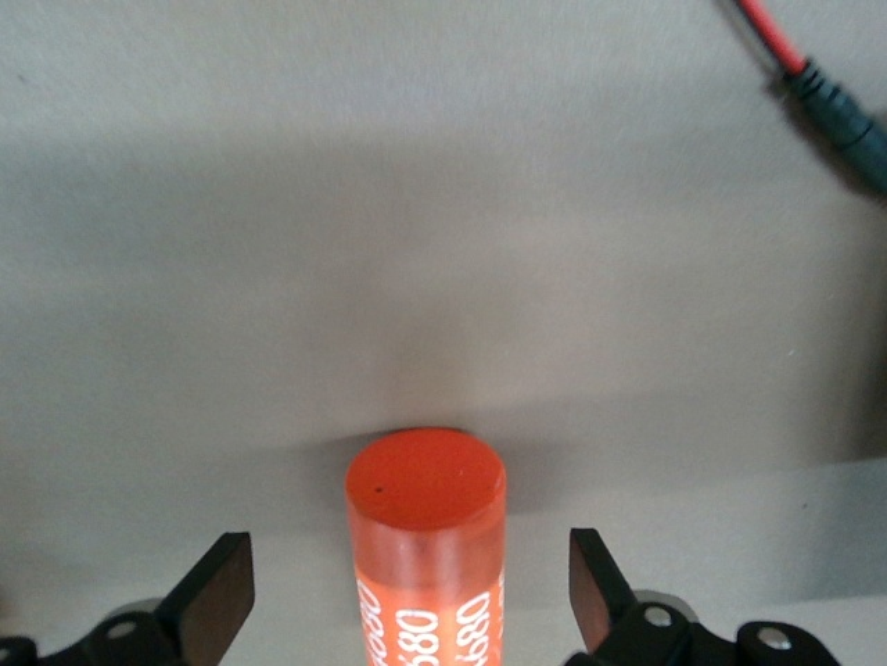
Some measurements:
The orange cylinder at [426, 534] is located 2.7 cm from the end effector's fingertips.
